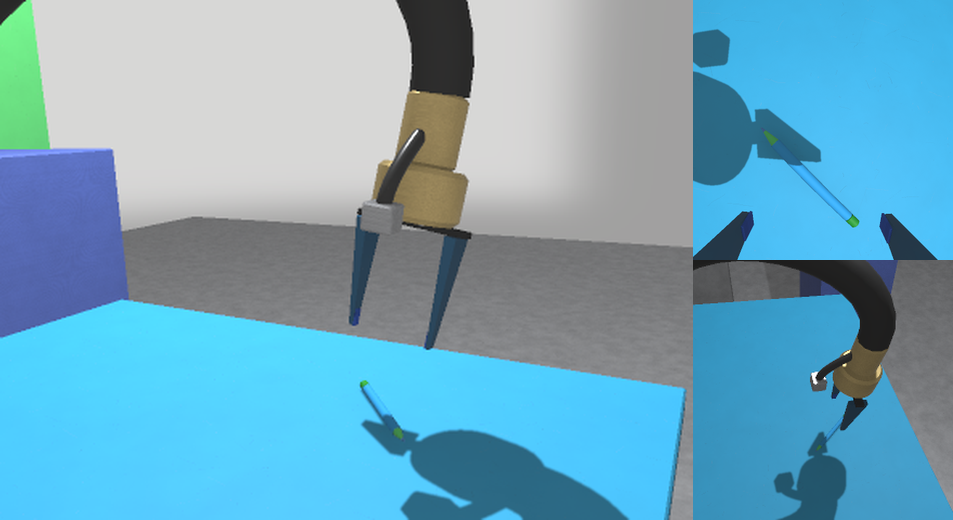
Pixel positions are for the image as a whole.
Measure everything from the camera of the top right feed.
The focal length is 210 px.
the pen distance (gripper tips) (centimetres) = 7
